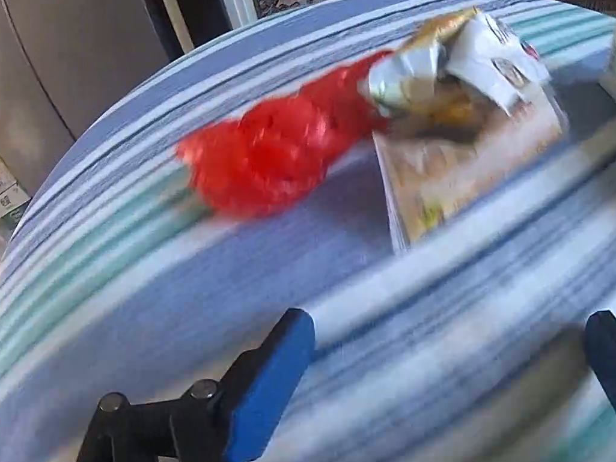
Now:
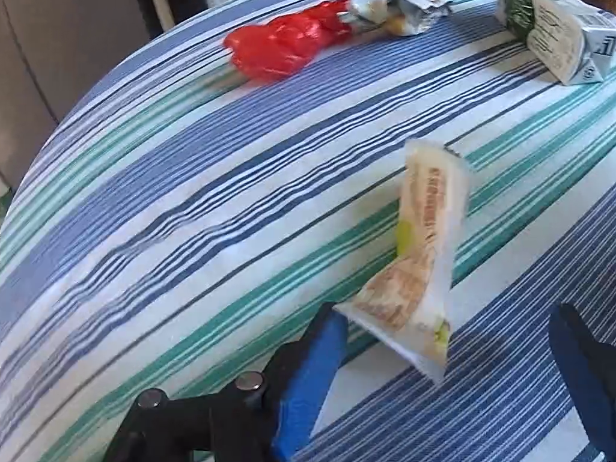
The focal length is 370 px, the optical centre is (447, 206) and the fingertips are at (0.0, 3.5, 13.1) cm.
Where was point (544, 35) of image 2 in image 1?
out of view
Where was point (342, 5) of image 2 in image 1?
[365, 74]
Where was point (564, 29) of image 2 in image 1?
out of view
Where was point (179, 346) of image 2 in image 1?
out of view
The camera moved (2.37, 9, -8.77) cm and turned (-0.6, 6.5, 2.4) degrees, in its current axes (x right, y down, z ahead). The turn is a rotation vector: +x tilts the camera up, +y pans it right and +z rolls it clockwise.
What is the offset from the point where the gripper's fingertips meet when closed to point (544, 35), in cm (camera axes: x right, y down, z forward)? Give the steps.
In image 1: out of view, so can't triangulate
Depth by eye ~ 23.8 cm
Right of the camera ~ 6.9 cm
Down from the camera ~ -12.2 cm
Offset = (right, down, depth) - fingertips = (6.9, -12.2, 23.8) - (0.0, 3.5, 13.1) = (6.9, -15.7, 10.7) cm
If I closed now, would that point be between the fingertips? no
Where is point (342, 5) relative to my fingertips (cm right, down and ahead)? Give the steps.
In image 1: (365, 74)
Lens distortion: too large to triangulate
Depth by eye ~ 23.2 cm
Right of the camera ~ -7.7 cm
Down from the camera ~ -14.6 cm
Offset = (right, down, depth) - fingertips = (-7.7, -14.6, 23.2) - (0.0, 3.5, 13.1) = (-7.7, -18.1, 10.1) cm
If I closed now, would that point be between the fingertips? no
